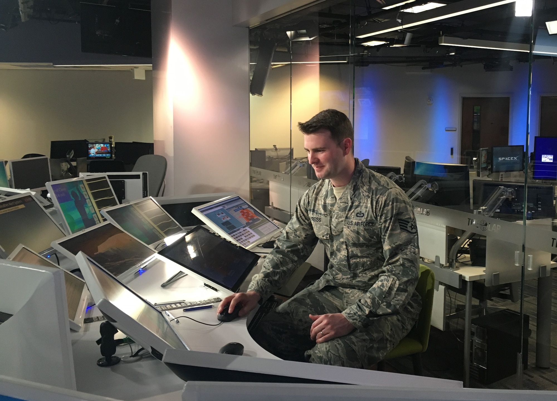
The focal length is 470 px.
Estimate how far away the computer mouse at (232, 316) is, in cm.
180.5
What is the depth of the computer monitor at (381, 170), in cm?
374.8
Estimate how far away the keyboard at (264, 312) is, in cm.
218.2
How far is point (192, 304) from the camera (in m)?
1.935
